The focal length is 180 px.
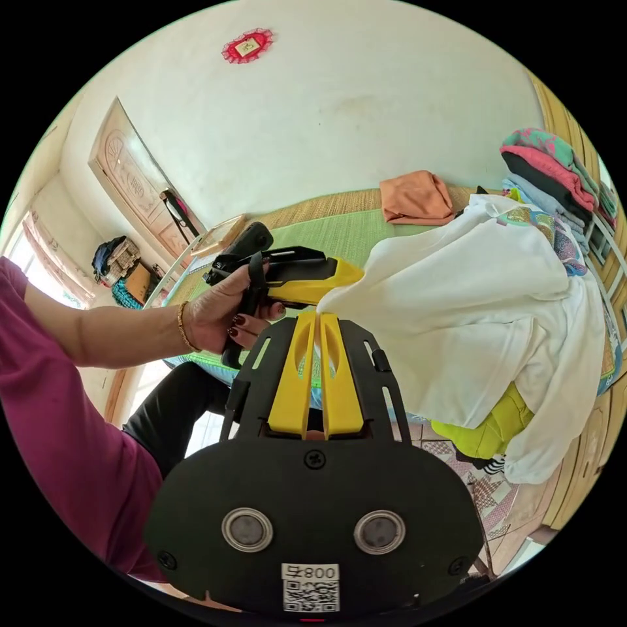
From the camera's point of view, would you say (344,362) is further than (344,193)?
No

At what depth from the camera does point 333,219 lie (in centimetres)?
70.3

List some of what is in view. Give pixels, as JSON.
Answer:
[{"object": "shirt", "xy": [470, 287]}]

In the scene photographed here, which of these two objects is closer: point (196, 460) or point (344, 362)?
point (196, 460)

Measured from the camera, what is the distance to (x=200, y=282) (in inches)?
33.14

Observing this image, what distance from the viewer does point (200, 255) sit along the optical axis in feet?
3.180

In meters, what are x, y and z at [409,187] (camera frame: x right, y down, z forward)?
(0.363, -0.505, 0.552)

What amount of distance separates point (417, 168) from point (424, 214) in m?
0.411

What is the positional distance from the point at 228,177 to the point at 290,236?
0.670m

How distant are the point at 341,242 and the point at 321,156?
0.546 m

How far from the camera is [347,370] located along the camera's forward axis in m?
0.078

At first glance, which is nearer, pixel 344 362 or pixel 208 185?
pixel 344 362

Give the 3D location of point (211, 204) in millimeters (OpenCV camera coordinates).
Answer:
(-731, -790, 1017)

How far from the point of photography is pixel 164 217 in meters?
1.241

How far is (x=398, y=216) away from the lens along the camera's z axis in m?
0.529

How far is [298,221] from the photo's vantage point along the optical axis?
79.4cm

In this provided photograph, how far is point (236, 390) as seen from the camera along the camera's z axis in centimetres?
6.9

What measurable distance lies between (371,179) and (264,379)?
1.024 metres
